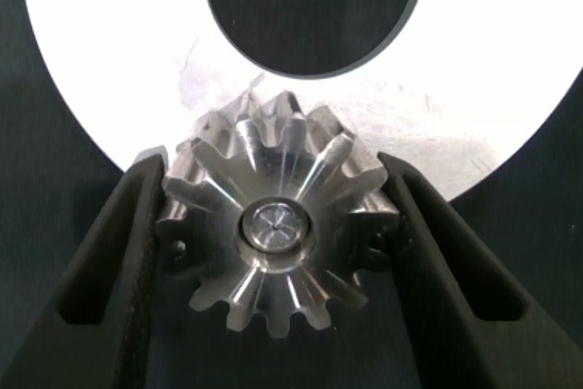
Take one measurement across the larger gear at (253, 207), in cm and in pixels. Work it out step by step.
Physical size ≈ 4.5 cm
Edges: (168, 175), (373, 254)
Apparent size = √((373 − 168)² + (254 − 175)²) = 220 px
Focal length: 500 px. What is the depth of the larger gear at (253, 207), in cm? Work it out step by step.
Distance from the camera = focal length × physical size ÷ apparent size = 500 × 4.5 ÷ 220 = 10.2 cm
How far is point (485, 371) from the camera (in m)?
0.069
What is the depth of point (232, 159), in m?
0.099
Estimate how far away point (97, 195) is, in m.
0.143
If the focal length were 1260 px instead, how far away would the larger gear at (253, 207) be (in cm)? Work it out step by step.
Distance from the camera = focal length × physical size ÷ apparent size = 1260 × 4.5 ÷ 220 = 25.8 cm
